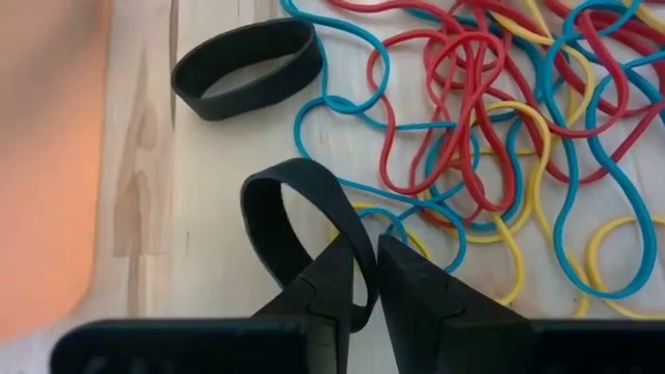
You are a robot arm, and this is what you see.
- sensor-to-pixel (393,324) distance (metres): 0.089
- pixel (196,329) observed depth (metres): 0.034
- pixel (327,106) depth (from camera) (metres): 0.133
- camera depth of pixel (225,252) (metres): 0.123
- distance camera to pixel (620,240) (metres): 0.119
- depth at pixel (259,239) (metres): 0.113
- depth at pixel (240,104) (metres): 0.126
